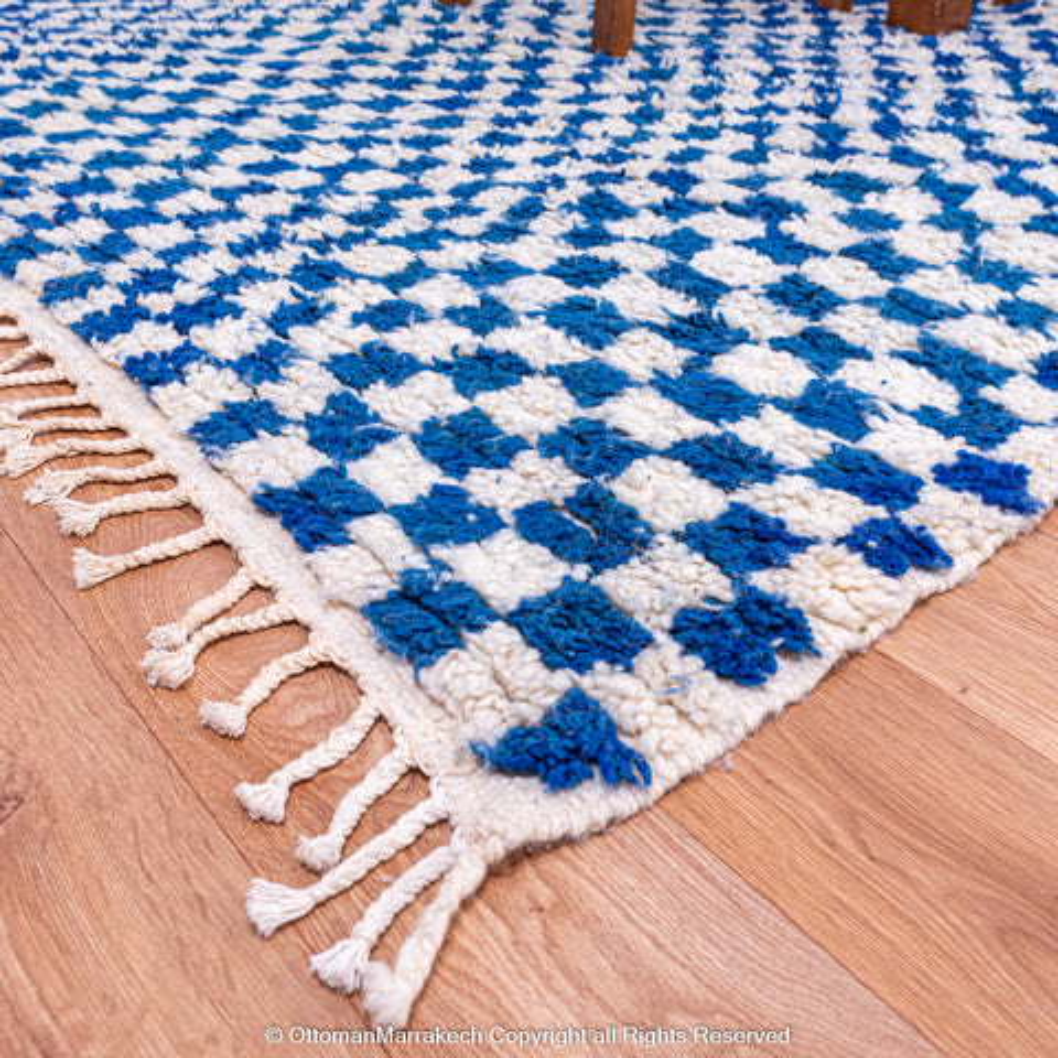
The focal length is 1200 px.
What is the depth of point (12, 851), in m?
0.471
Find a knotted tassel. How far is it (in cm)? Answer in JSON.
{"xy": [342, 876], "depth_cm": 46.1}
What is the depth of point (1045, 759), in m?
0.514
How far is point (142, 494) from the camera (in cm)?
62.3
